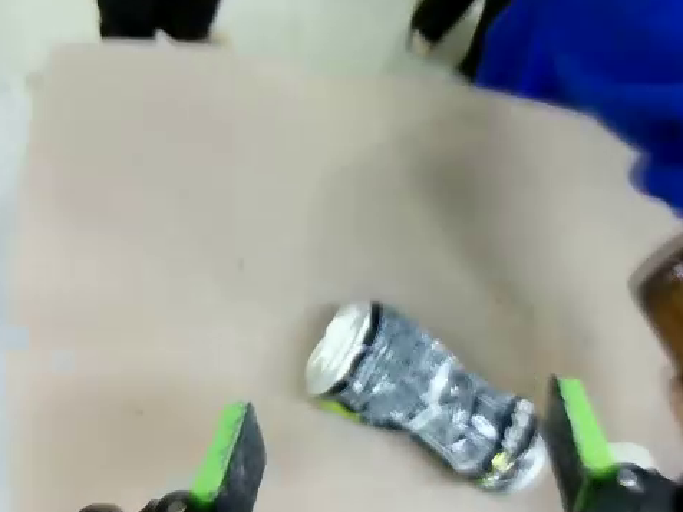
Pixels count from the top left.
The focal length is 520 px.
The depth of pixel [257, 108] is 310mm.
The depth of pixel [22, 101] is 1091mm.
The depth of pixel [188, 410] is 257mm.
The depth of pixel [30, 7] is 1157mm.
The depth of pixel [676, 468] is 360mm.
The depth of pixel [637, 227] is 397mm.
